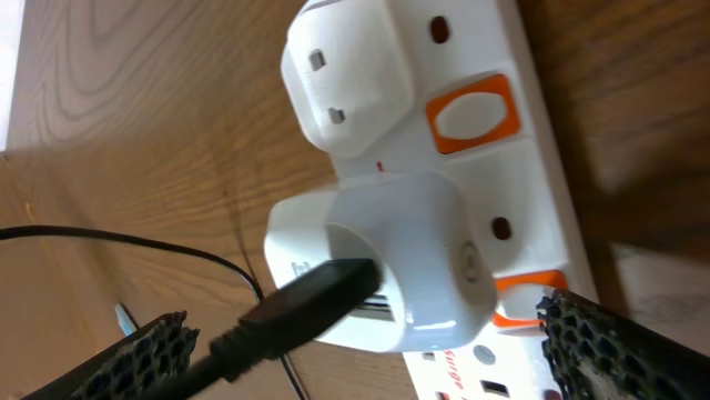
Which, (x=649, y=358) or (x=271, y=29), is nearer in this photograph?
(x=649, y=358)

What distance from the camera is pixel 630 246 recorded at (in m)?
0.100

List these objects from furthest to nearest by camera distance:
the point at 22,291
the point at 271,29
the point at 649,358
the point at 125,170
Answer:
the point at 22,291, the point at 125,170, the point at 271,29, the point at 649,358

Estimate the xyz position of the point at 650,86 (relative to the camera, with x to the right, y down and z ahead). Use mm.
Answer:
(73, -27, 86)

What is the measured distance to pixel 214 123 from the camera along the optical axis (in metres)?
0.218

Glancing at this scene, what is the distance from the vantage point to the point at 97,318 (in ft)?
2.669

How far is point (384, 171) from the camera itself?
0.372 feet

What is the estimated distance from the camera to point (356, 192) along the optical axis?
92 mm

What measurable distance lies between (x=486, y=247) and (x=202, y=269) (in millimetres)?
271

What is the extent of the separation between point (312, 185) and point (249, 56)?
0.071 m

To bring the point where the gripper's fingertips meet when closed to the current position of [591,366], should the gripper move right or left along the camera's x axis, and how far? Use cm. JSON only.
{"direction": "right", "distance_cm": 4.3}

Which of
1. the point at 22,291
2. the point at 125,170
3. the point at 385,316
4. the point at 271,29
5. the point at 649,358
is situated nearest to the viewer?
the point at 649,358

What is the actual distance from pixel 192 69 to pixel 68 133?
0.346m

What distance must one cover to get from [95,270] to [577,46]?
75.7 cm

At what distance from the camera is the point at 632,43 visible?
8.6cm

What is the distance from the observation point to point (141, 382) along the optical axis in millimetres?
75

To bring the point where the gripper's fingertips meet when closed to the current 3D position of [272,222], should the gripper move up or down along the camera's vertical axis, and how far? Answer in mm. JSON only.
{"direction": "up", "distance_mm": 27}

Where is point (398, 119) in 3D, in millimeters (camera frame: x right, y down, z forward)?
(13, -22, 102)

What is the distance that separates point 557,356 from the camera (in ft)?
0.235

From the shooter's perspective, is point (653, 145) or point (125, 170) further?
point (125, 170)

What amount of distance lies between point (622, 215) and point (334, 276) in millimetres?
82

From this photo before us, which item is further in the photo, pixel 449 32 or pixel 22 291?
pixel 22 291

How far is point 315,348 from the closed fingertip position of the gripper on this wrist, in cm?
15.1

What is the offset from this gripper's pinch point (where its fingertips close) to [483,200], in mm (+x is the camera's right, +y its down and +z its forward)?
(36, -34, 2)

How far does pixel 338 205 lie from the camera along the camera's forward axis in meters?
0.092

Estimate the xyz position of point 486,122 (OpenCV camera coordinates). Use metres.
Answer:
(0.035, -0.019, 0.093)

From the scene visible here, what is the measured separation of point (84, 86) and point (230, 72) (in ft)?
0.828
